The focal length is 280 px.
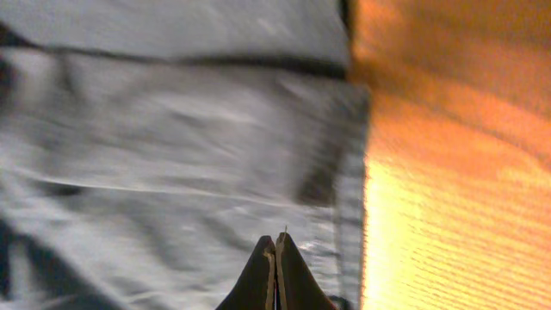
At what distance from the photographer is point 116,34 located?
153 millimetres

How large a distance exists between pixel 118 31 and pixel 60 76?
53 mm

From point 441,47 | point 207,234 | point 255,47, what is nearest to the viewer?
point 441,47

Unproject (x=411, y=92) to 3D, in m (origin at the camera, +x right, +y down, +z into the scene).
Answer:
(0.060, -0.027, 0.121)

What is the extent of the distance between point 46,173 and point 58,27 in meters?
0.099

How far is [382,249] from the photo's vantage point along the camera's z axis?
0.472 feet

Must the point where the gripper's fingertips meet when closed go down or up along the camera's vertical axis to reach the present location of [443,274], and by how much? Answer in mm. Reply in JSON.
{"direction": "down", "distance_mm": 25}

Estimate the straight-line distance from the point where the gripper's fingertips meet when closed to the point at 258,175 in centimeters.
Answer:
6.3

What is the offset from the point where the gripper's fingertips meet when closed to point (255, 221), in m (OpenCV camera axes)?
(-0.010, 0.004, 0.067)

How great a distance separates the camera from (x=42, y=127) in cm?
18.5

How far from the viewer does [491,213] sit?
0.125 meters

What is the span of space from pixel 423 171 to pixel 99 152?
0.188m

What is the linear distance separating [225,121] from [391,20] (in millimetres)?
91

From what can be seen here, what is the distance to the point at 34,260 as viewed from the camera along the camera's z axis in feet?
0.718

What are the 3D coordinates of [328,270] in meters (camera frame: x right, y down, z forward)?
(0.031, 0.066, 0.156)

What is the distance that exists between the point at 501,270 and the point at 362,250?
6.3cm

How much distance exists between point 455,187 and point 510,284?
0.181 feet

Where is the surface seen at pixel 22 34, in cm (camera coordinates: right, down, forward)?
(-15.3, -7.3, 17.0)

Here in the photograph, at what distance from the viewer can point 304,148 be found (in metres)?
0.141

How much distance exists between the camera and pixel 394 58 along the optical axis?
11.9cm

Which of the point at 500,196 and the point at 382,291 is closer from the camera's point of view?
the point at 500,196

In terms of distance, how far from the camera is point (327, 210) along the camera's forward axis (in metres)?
0.147

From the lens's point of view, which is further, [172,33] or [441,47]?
[172,33]

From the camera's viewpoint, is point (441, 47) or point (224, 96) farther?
point (224, 96)

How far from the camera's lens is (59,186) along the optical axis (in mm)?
195

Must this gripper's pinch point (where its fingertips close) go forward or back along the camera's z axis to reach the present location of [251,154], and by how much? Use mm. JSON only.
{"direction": "forward", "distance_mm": 56}

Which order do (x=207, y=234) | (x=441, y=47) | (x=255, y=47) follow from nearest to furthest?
1. (x=441, y=47)
2. (x=255, y=47)
3. (x=207, y=234)
